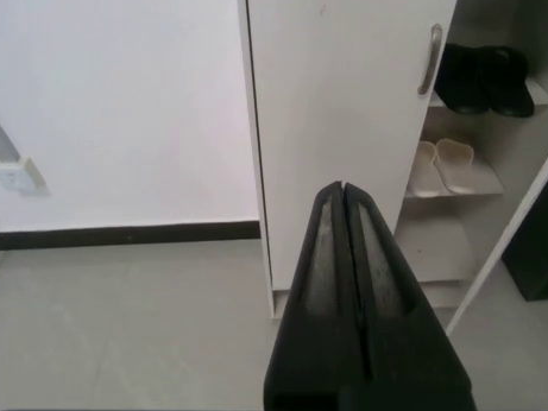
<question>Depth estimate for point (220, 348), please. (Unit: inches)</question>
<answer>Approx. 34.1 in</answer>
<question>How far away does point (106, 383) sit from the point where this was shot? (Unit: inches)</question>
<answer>Approx. 32.8 in</answer>
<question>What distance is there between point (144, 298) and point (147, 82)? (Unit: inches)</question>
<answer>Approx. 19.6 in</answer>
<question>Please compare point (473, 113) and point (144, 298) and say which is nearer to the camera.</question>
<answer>Point (473, 113)</answer>
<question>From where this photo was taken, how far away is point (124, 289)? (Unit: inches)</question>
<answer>Approx. 38.7 in</answer>
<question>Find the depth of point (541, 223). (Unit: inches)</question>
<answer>Approx. 32.2 in</answer>
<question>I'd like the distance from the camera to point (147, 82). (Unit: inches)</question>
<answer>Approx. 30.0 in</answer>
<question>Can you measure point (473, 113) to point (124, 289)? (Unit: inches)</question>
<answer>Approx. 33.5 in</answer>
